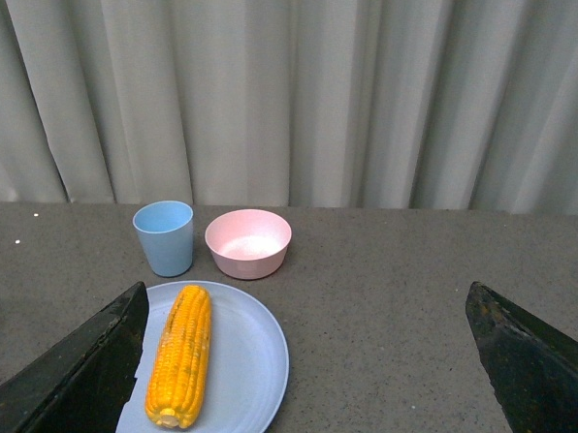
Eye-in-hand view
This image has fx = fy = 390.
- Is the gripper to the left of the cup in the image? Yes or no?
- No
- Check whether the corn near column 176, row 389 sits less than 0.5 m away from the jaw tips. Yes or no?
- Yes
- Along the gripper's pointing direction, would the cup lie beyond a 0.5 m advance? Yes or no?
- No
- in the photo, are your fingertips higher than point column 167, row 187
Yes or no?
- No
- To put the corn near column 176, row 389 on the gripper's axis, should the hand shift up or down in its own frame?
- Down
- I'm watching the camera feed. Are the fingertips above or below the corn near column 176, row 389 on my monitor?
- Above
